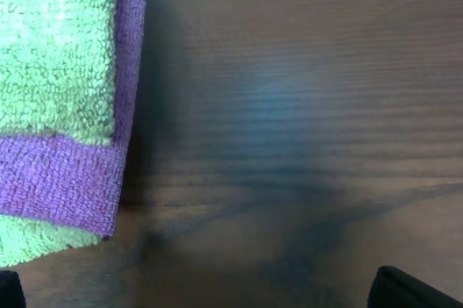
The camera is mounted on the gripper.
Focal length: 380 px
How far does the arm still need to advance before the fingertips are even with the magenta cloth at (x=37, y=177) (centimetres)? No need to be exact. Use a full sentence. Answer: Along where the gripper points, the separation between its tips and the magenta cloth at (x=37, y=177) is 4 cm.
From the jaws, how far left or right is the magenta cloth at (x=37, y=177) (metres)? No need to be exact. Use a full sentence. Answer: The side offset from the fingertips to the magenta cloth at (x=37, y=177) works out to 0.05 m to the left.
